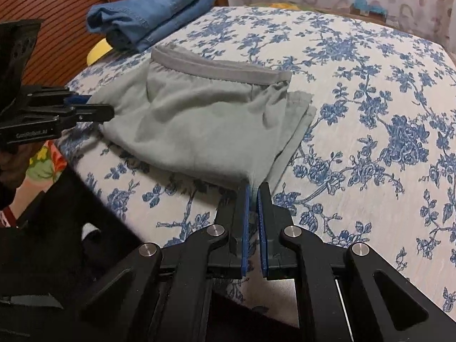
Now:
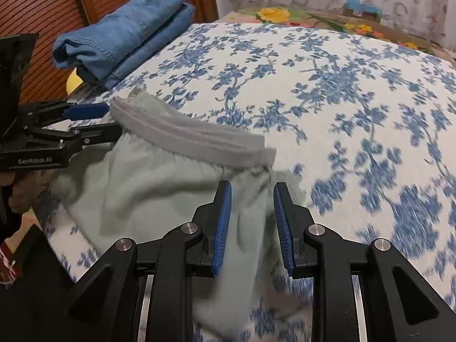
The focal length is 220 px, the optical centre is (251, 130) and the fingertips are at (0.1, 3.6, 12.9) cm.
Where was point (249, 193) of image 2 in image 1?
[272, 97]
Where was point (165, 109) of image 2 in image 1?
[199, 57]
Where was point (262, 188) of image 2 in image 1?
[281, 96]
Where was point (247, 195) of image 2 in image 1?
[271, 98]
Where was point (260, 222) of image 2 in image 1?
[281, 114]
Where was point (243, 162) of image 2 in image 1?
[267, 80]
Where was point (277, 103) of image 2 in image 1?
[291, 58]
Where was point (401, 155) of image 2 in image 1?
[392, 96]
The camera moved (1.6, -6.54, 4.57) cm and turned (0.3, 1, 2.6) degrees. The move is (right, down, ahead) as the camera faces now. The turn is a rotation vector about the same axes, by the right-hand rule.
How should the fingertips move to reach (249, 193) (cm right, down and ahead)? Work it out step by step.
Match in image 1: (272, 97)
Lens distortion: small
Corrected for the turn = (272, 97) rotated by (-0.3, -1, -2.6) degrees = (267, 97)
Parallax in y = 97 - 193 = -96 px
Pixels from centre = 97 - 130 = -33 px
Depth = (focal length × move down - pixels from centre × move ahead) / parallax = (220 × (-6.54) - (-33) × 4.57) / (-96) = (-1438.8 - (-150.81)) / (-96) = -1287.99 / (-96) = 13.4 cm
Right of the camera ≈ -0.1 cm
Down from the camera ≈ 4.0 cm
Offset = (right, down, depth) - fingertips = (-0.1, 4.0, 13.4) - (0.1, 3.6, 12.9) = (-0.2, 0.4, 0.5) cm
Between the fingers? yes
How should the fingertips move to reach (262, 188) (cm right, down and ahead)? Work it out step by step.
Match in image 1: (281, 96)
Lens distortion: small
Corrected for the turn = (281, 96) rotated by (-0.3, -1, -2.6) degrees = (276, 96)
Parallax in y = 96 - 188 = -92 px
Pixels from centre = 96 - 130 = -34 px
Depth = (focal length × move down - pixels from centre × move ahead) / parallax = (220 × (-6.54) - (-34) × 4.57) / (-92) = (-1438.8 - (-155.38)) / (-92) = -1283.42 / (-92) = 14.0 cm
Right of the camera = (x - centre x) × depth / focal length = (262 - 251) × 14.0 / 220 = 0.7 cm
Down from the camera = (y - centre y) × depth / focal length = (188 - 130) × 14.0 / 220 = 3.7 cm
Offset = (right, down, depth) - fingertips = (0.7, 3.7, 14.0) - (0.1, 3.6, 12.9) = (0.6, 0.1, 1.1) cm
Between the fingers? maybe
